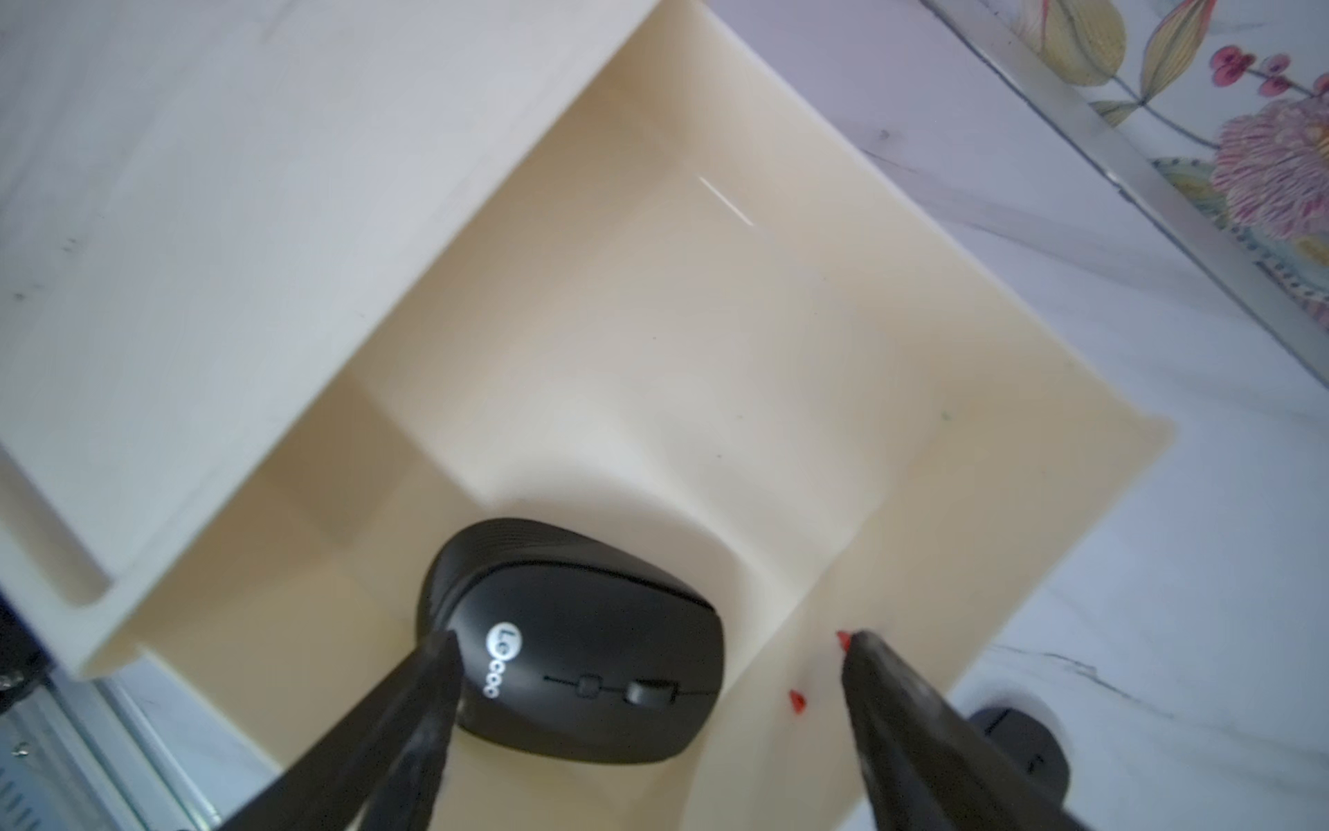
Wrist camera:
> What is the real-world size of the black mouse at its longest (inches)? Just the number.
3.9
